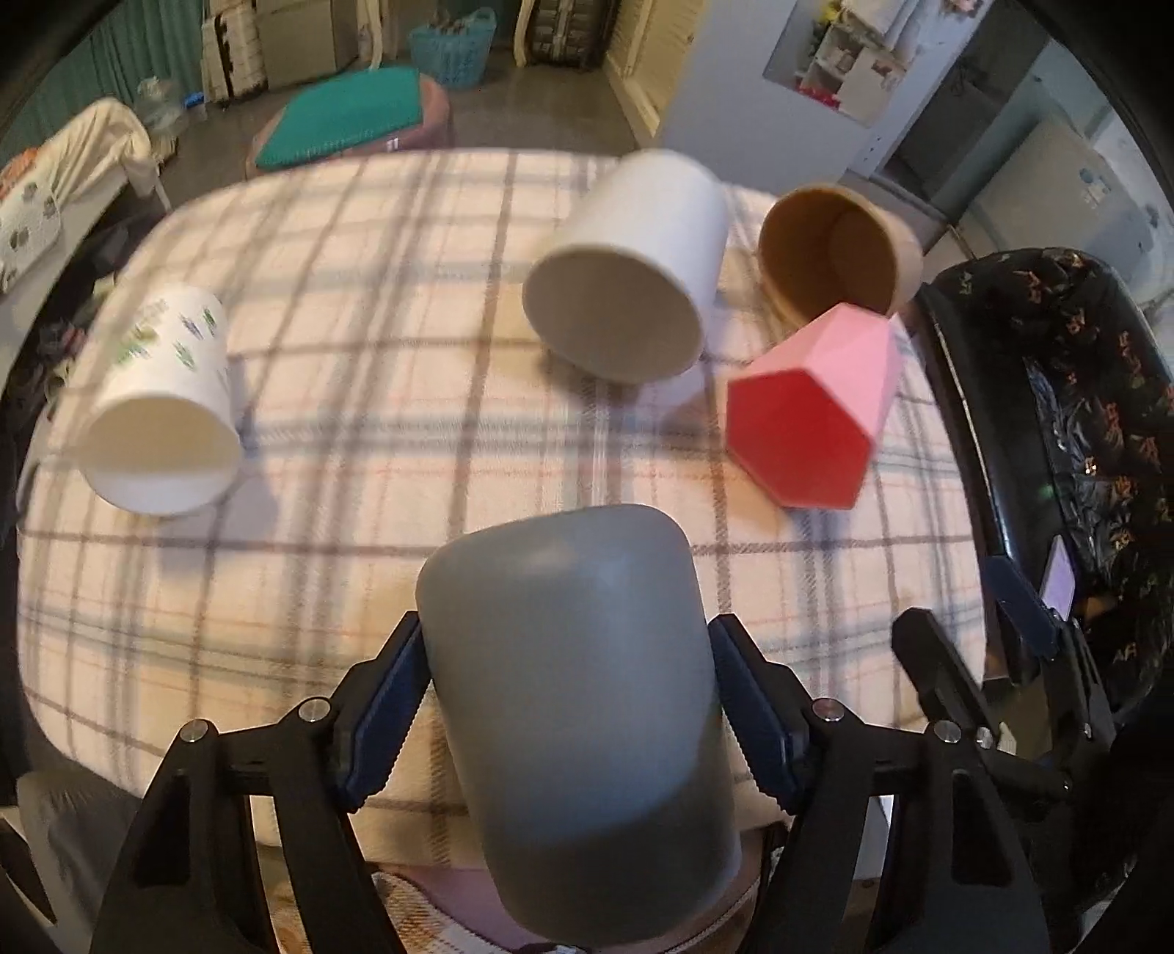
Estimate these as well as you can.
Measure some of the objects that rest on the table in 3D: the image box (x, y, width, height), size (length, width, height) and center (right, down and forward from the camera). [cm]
- white cup: [523, 150, 206, 234]; [9.1, 6.5, 6.8]; [2.0, -9.2, 17.5] cm

